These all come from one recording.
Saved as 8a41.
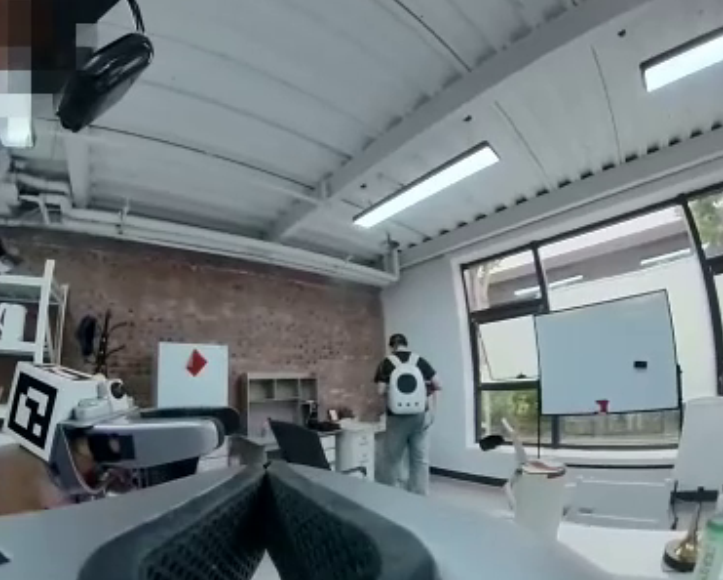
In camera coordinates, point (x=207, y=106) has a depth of 5.1 ft.
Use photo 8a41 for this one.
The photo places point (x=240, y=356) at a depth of 8.9 ft.
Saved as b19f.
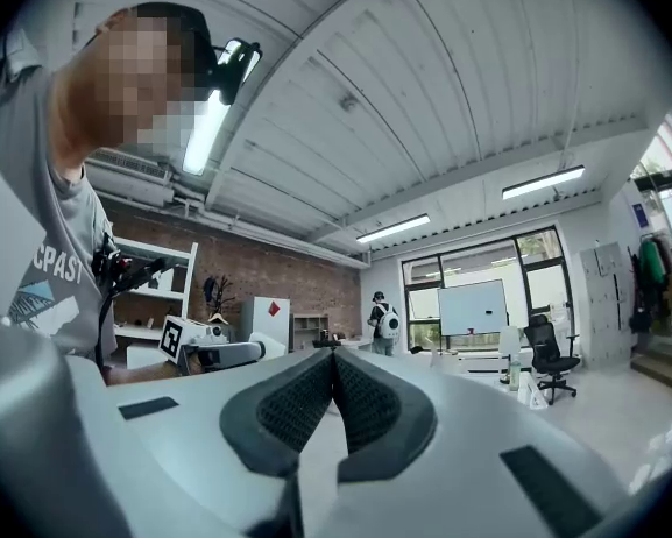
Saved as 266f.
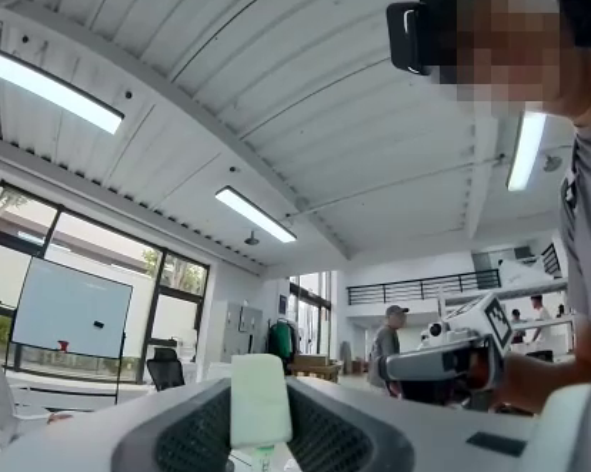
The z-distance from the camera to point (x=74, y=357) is 5.2 ft.
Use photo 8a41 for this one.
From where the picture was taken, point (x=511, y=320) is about 11.7 ft away.
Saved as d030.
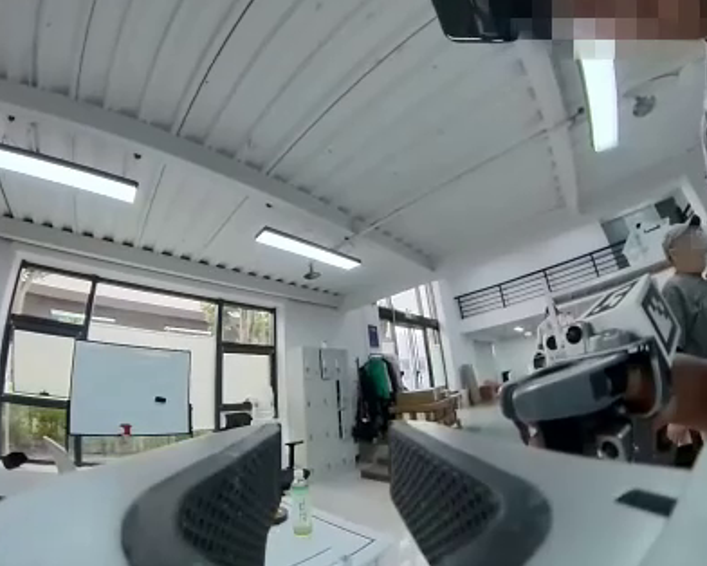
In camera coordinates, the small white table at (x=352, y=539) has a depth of 2.1 ft.
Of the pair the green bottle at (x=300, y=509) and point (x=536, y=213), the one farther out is point (x=536, y=213).
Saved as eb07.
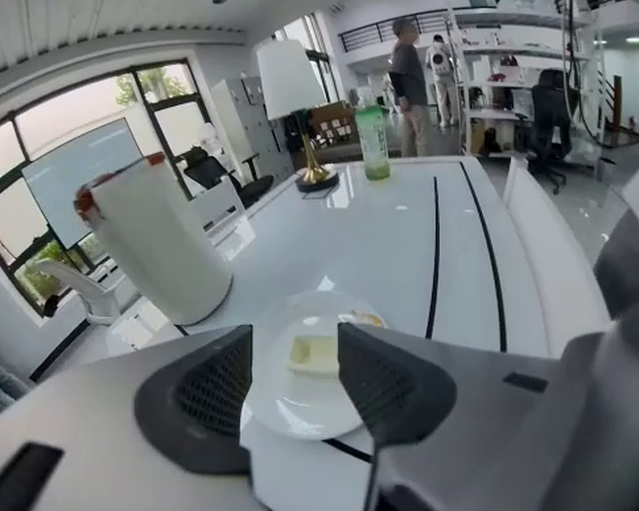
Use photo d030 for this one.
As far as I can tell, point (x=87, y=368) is 5.9 ft from the camera.
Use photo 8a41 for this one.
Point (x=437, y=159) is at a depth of 8.1 ft.
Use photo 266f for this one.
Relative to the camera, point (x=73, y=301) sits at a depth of 4.7 ft.
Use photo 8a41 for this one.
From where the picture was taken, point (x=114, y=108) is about 4.2 ft away.
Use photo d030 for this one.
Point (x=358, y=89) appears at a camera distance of 4.9 ft.
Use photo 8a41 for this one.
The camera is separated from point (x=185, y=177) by 6.9 ft.
